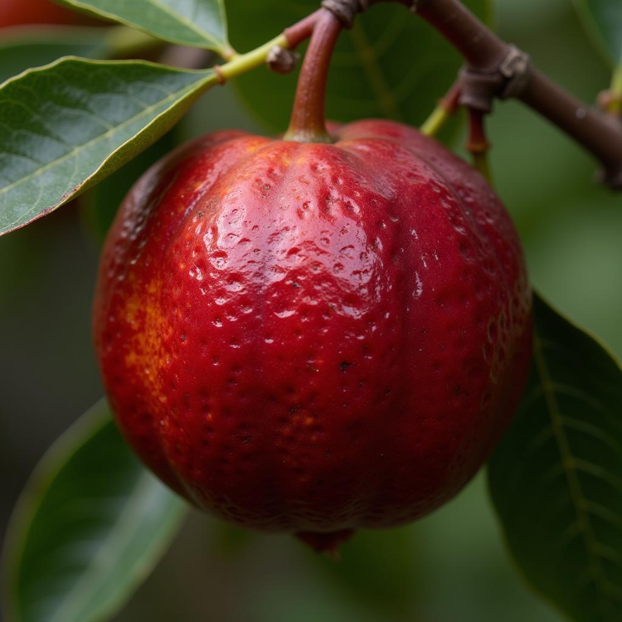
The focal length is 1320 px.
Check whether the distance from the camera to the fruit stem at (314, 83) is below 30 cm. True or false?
True.

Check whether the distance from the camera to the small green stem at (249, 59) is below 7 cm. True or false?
False.

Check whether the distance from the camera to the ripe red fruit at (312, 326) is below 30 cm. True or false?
True.

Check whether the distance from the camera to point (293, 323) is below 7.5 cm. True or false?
False.

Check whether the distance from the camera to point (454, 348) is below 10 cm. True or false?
False.

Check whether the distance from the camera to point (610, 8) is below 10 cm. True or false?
False.

